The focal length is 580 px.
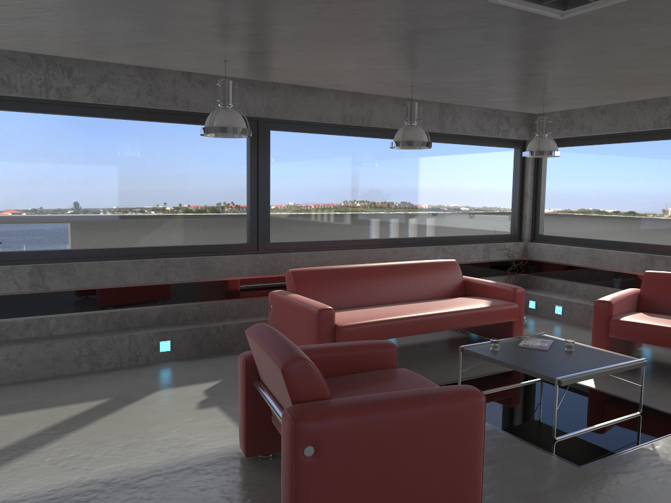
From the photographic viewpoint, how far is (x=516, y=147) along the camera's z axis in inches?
333

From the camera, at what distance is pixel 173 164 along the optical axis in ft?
19.6

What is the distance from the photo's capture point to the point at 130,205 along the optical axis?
5795 mm

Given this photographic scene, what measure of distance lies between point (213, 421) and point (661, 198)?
5916 millimetres

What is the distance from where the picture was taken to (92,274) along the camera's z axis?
5.53 m

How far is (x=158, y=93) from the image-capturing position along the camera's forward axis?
5.69 metres

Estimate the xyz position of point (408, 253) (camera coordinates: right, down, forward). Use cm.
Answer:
(94, 2, 748)

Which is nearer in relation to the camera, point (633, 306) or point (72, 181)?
point (72, 181)

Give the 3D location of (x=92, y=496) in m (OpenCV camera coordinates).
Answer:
(-1.32, 1.33, 3.15)

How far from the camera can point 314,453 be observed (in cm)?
261

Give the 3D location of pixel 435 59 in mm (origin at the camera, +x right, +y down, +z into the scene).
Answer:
(733, -1411, 4264)

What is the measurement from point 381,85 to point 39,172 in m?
3.24

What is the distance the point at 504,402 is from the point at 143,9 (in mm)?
3801

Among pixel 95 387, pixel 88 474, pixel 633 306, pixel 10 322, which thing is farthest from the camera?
pixel 633 306

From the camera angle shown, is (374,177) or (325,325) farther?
(374,177)

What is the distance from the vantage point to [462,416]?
2866 mm

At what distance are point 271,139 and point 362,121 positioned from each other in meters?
1.15

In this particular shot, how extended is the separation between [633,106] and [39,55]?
6.56 meters

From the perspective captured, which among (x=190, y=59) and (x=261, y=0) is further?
(x=190, y=59)

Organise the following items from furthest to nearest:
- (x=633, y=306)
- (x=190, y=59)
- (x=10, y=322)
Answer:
(x=633, y=306)
(x=10, y=322)
(x=190, y=59)

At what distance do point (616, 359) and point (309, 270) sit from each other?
2897 mm

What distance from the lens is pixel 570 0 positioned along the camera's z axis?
121 inches

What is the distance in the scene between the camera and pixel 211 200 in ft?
20.4
